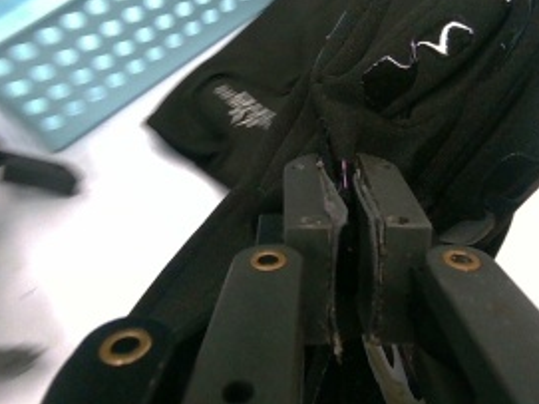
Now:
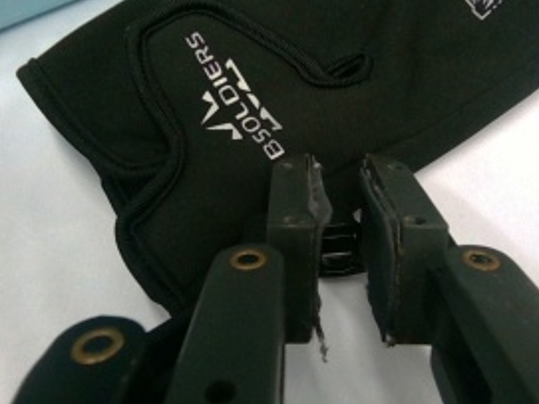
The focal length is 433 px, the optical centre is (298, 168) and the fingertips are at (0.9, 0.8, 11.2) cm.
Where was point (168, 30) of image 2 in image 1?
[207, 88]
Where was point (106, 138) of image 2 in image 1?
[190, 143]
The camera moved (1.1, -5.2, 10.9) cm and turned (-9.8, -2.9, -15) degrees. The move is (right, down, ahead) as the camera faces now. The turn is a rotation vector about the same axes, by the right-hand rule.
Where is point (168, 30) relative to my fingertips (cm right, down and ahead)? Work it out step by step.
Match in image 1: (207, 88)
Lens distortion: small
With the camera's turn undone = (207, 88) rotated by (9.8, 2.9, 15) degrees = (260, -9)
Disparity in x = 260 - 168 = 92 px
Pixels from centre = 260 - 298 = -38 px
Depth = (focal length * move right - pixels from centre * move ahead) / disparity = (433 * 1.1 - (-38) * 10.9) / 92 = (476.3 - (-414.2)) / 92 = 890.5 / 92 = 9.7 cm
Right of the camera = (x - centre x) * depth / focal length = (168 - 298) * 9.7 / 433 = -2.9 cm
Down from the camera = (y - centre y) * depth / focal length = (30 - 168) * 9.7 / 433 = -3.1 cm
Offset = (right, down, depth) - fingertips = (-2.9, -3.1, 9.7) - (0.9, 0.8, 11.2) = (-3.8, -3.9, -1.5) cm
Would closing now pinch that exact spot? no
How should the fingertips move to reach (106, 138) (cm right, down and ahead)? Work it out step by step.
Match in image 1: (190, 143)
Lens distortion: small
With the camera's turn undone = (190, 143) rotated by (9.8, 2.9, 15) degrees = (230, 44)
Disparity in x = 230 - 106 = 124 px
Pixels from centre = 230 - 298 = -68 px
Depth = (focal length * move right - pixels from centre * move ahead) / disparity = (433 * 1.1 - (-68) * 10.9) / 124 = (476.3 - (-741.2)) / 124 = 1217.5 / 124 = 9.8 cm
Right of the camera = (x - centre x) * depth / focal length = (106 - 298) * 9.8 / 433 = -4.3 cm
Down from the camera = (y - centre y) * depth / focal length = (138 - 168) * 9.8 / 433 = -0.7 cm
Offset = (right, down, depth) - fingertips = (-4.3, -0.7, 9.8) - (0.9, 0.8, 11.2) = (-5.2, -1.5, -1.4) cm
Would closing now pinch that exact spot? no
